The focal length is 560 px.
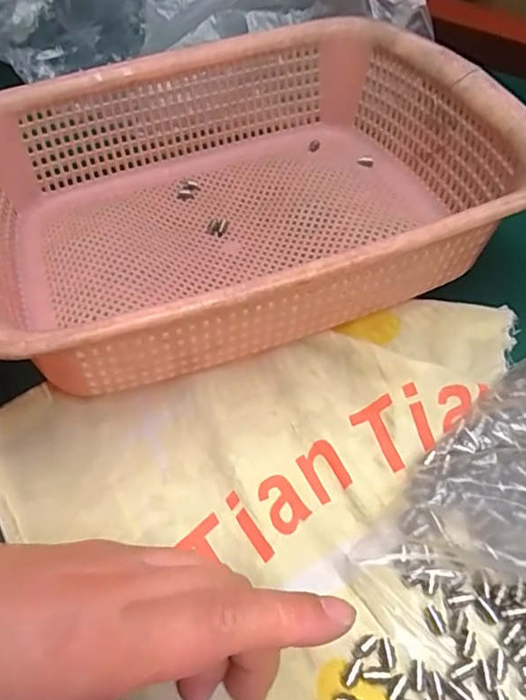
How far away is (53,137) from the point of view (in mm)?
346

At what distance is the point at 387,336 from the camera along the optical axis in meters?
0.301

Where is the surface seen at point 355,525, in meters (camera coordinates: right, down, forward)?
(0.040, 0.076, 0.245)

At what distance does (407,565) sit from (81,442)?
0.522 ft

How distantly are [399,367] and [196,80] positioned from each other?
0.762ft

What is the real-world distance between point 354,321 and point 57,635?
204 mm

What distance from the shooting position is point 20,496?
9.89 inches

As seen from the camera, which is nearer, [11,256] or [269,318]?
[269,318]

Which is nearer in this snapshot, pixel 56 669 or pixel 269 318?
pixel 56 669

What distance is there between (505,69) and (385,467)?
1.313 feet

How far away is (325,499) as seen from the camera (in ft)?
0.829

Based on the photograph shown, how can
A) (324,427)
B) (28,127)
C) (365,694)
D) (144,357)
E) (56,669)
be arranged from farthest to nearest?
(28,127) > (324,427) > (144,357) > (365,694) > (56,669)

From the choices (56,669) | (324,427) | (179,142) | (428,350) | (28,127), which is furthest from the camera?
(179,142)

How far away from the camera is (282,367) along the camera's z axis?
0.951 ft

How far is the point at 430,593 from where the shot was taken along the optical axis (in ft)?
0.749

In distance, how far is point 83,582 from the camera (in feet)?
0.557

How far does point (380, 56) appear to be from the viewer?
366mm

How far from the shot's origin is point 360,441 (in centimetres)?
27.0

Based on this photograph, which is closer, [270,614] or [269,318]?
[270,614]

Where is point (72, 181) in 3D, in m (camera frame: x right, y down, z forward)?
(-0.130, -0.116, 0.370)

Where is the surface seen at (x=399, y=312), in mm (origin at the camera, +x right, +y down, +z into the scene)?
(74, -21, 307)

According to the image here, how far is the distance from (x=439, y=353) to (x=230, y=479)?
127mm

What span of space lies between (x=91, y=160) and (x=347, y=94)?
185 millimetres
